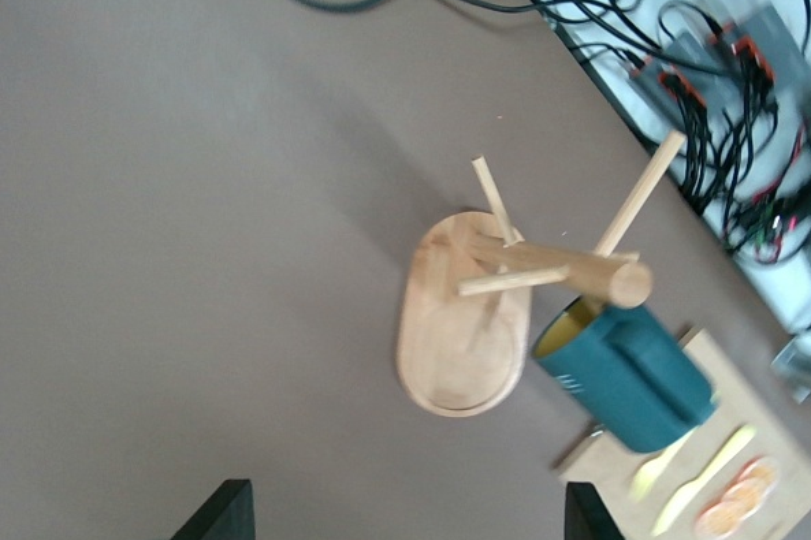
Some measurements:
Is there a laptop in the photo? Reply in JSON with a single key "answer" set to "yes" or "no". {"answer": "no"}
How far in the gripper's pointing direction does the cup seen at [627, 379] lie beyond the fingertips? Approx. 157mm.
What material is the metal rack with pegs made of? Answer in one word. Wood
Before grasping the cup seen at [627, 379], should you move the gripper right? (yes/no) Yes
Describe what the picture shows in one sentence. A teal mug hangs on a wooden peg stand on a grey-brown surface, beside a mat with printed cutlery and fruit slices, with a tangle of black cables and grey boxes in the upper right corner.
